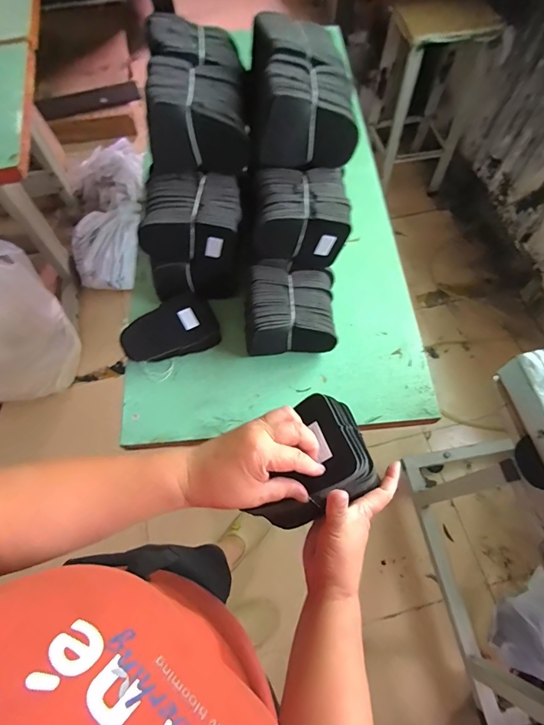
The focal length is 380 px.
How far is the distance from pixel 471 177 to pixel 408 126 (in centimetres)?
38.0

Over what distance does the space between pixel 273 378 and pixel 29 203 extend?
1.304 meters

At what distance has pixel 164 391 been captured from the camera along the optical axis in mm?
657

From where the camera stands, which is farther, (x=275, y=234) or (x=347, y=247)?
(x=347, y=247)

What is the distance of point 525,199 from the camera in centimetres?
143.6

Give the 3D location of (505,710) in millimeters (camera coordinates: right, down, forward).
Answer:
(582, 868, 914)

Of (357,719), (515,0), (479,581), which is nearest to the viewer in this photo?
(357,719)

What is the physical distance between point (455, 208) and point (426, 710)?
1824mm

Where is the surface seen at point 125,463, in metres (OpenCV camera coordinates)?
(-0.134, 0.093, 0.350)

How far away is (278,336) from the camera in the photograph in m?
0.669

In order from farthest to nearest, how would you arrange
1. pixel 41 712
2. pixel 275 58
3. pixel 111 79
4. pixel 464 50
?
pixel 111 79 > pixel 464 50 > pixel 275 58 > pixel 41 712

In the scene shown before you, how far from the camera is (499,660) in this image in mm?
1005

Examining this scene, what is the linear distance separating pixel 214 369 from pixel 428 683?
3.616 feet

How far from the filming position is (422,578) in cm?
112.9

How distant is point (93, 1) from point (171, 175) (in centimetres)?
214.5

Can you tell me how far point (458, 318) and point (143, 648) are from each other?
1582mm

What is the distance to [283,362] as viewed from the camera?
0.672 meters

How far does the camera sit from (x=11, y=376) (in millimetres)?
1265

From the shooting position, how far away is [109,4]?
2.099m

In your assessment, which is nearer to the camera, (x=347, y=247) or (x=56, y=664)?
(x=56, y=664)

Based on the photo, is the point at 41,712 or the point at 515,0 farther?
the point at 515,0

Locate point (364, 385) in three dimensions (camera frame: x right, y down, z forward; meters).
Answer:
(0.158, 0.040, 0.651)

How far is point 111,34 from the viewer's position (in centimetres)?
217.0
